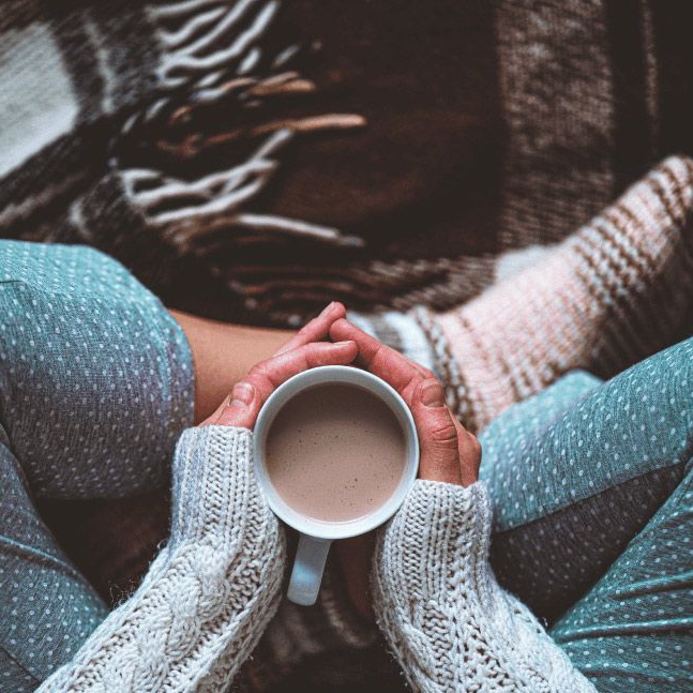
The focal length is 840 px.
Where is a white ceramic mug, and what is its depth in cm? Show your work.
Pixel: (313, 526)
Opposite edges: (304, 605), (349, 367)
Apparent size = √((349 - 304)² + (605 - 367)²) = 242 px
True size ≈ 12.2 cm
Distance = focal length · true size / apparent size = 840 · 12.2 / 242 = 42.3 cm
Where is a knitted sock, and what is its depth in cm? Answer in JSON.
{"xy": [570, 301], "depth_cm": 55.2}
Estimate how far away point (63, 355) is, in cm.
40.8
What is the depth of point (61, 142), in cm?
57.0
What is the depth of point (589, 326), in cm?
55.0
